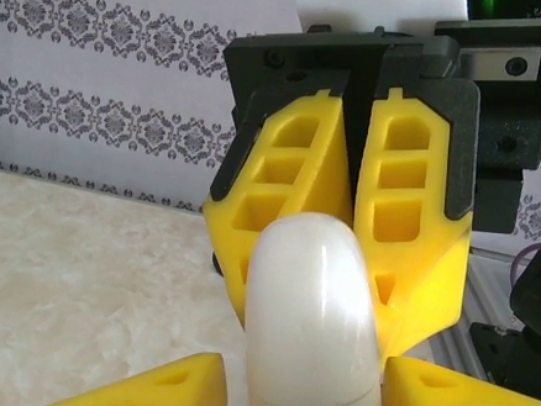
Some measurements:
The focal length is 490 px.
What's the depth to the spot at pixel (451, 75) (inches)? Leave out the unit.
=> 5.0
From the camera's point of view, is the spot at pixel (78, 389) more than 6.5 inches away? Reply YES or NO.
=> YES.
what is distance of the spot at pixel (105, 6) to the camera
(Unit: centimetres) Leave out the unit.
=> 66.6
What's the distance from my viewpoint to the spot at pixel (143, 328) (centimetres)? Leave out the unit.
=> 45.9
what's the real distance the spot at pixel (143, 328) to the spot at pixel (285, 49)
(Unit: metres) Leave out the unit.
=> 0.373
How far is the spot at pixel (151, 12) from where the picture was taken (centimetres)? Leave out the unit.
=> 66.1
